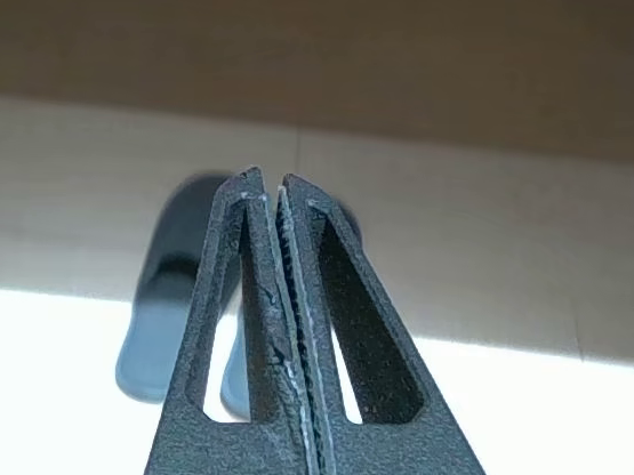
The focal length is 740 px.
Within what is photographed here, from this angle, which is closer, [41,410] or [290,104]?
[41,410]

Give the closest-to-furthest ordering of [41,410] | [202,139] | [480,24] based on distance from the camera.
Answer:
[41,410] → [202,139] → [480,24]

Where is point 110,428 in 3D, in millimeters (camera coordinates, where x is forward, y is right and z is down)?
(692, -200, 184)

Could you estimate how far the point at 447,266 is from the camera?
84.1 centimetres

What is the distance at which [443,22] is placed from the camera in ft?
3.42

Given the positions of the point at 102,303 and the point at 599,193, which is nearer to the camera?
the point at 102,303

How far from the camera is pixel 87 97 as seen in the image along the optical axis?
887 mm

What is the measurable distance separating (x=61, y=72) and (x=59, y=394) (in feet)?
1.39

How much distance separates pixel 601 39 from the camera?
3.493 ft

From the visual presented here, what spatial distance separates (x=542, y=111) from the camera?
0.98 meters

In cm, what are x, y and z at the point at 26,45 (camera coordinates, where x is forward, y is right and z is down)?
(91.5, -37.9, -25.2)

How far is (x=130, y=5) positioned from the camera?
0.98 m

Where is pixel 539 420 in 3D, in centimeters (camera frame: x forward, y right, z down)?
(76.5, 21.5, 18.0)

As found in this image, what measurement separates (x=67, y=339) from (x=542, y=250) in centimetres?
53.1

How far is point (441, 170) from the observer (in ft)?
2.98

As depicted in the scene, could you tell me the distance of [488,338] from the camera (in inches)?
31.58

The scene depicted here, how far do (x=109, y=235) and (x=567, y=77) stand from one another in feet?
2.08

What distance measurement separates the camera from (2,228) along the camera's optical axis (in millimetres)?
780

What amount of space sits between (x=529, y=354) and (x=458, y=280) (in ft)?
0.34

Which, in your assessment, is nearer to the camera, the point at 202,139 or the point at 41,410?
the point at 41,410

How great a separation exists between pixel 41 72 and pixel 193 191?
0.879 ft

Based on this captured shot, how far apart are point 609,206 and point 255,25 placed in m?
0.50

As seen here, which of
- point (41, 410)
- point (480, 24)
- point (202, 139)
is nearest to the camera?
point (41, 410)
